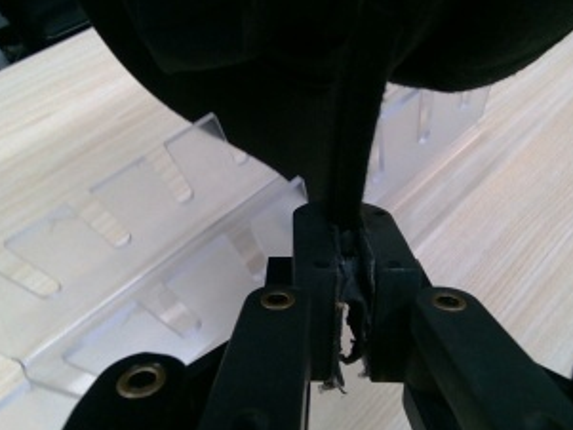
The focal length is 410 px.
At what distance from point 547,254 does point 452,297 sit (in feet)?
0.557

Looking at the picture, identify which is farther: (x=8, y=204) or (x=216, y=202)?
(x=8, y=204)

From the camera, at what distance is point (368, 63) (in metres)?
0.078

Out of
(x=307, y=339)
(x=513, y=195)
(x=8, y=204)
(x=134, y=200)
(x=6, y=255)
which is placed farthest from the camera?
(x=8, y=204)

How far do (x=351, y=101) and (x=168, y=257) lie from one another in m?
0.175

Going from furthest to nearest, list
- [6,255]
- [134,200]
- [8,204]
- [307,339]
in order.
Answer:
[8,204]
[6,255]
[134,200]
[307,339]

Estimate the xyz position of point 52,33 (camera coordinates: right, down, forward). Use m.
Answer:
(-0.605, -0.471, 1.085)

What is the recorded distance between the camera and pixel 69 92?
0.367m

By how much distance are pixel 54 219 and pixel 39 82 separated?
27.4 centimetres

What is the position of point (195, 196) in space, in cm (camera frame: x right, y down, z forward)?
(-4.8, -1.0, 22.3)

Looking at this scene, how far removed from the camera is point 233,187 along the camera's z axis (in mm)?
237

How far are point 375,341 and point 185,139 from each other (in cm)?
14.7

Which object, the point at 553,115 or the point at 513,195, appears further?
the point at 553,115

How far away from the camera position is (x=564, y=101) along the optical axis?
27.6cm

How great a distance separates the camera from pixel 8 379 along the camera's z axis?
0.678ft

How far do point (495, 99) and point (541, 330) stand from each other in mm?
172

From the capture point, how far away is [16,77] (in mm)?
398

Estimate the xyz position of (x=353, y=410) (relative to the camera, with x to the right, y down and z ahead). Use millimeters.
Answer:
(29, 84, 175)

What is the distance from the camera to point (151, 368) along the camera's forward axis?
62 millimetres

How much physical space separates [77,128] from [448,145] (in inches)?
11.01

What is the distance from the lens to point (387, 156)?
8.33 inches

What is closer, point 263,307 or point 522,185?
point 263,307

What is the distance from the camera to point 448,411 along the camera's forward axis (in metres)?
0.068
